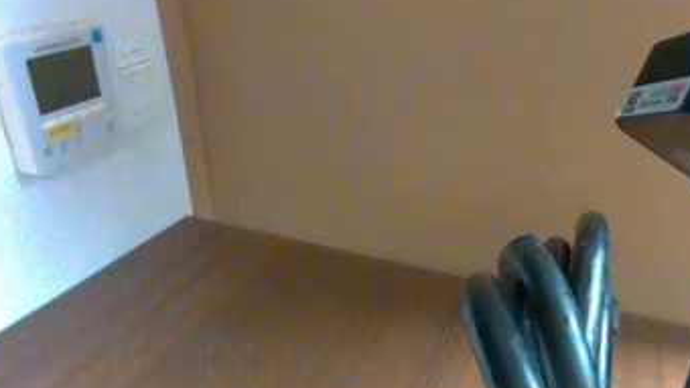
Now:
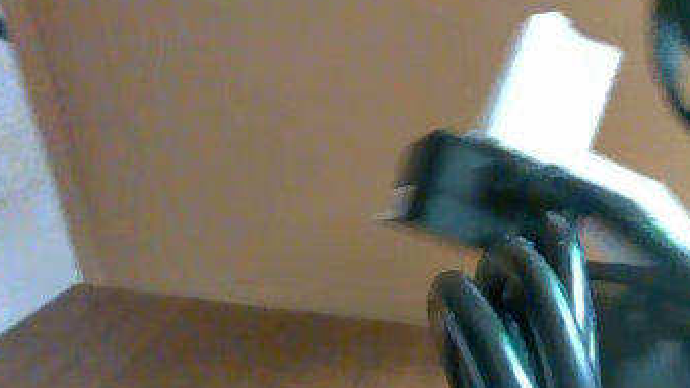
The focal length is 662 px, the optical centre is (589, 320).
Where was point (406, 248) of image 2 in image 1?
[498, 208]
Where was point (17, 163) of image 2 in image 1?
[149, 97]
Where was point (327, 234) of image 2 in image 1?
[423, 188]
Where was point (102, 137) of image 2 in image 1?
[225, 77]
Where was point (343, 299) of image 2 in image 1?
[432, 253]
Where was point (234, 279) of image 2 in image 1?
[331, 224]
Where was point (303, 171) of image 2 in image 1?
[407, 124]
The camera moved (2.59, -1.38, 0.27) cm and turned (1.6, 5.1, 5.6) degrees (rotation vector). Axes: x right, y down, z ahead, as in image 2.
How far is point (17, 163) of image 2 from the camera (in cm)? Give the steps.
In image 1: (149, 97)
Lens distortion: too large to triangulate
Depth by eye ≈ 71.6 cm
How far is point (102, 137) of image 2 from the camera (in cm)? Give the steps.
In image 1: (225, 77)
Lens distortion: too large to triangulate
Depth by eye ≈ 76.2 cm
